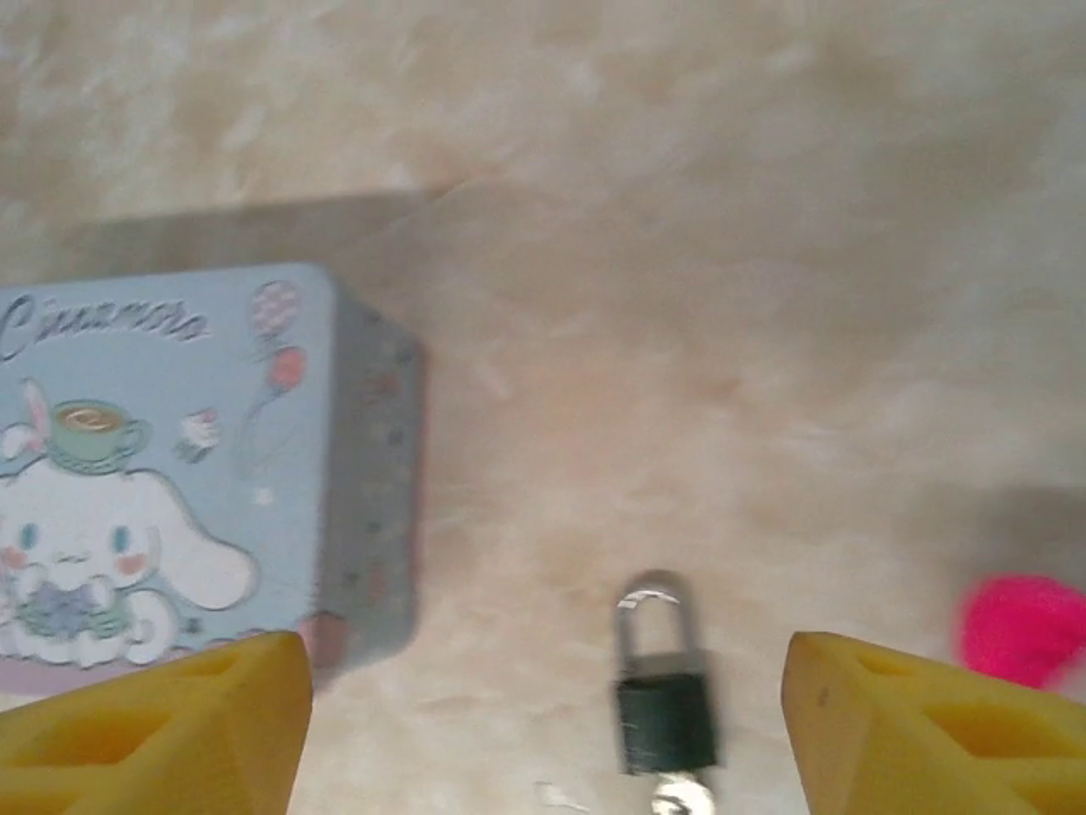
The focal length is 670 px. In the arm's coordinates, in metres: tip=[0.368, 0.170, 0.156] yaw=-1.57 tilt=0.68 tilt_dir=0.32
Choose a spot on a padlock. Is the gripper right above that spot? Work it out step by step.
Padlock: at (662, 700)
Going straight down, the gripper lands at: (646, 594)
Error right in the image ≈ 0.006 m
Error up in the image ≈ -0.032 m
Image right, in the arm's axes = (cos(yaw), sin(yaw)) = (cos(-1.57), sin(-1.57)) = (0.001, -1.000)
Image up, in the arm's axes = (-sin(yaw), cos(yaw)) = (1.000, 0.001)
Move = error right * image right + error up * image up = 0.006 * (0.001, -1.000) + (-0.032) * (1.000, 0.001) = (-0.032, -0.006) m
New position = tip + move = (0.368, 0.170) + (-0.032, -0.006) = (0.336, 0.164) m
Distance to move = sqrt((-0.032)^2 + (-0.006)^2) = 0.033 m
Lined up (within 0.02 m)? 0.033 >= 0.02, so no
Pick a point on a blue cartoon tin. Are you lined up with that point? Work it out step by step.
Blue cartoon tin: at (172, 477)
Going straight down, the gripper lands at: (646, 594)
Error right in the image ≈ -0.131 m
Error up in the image ≈ 0.036 m
Image right, in the arm's axes = (cos(yaw), sin(yaw)) = (cos(-1.57), sin(-1.57)) = (0.001, -1.000)
Image up, in the arm's axes = (-sin(yaw), cos(yaw)) = (1.000, 0.001)
Move = error right * image right + error up * image up = -0.131 * (0.001, -1.000) + 0.036 * (1.000, 0.001) = (0.036, 0.131) m
New position = tip + move = (0.368, 0.170) + (0.036, 0.131) = (0.404, 0.301) m
Distance to move = sqrt(0.036^2 + 0.131^2) = 0.136 m
Lined up (within 0.02 m)? 0.136 >= 0.02, so no
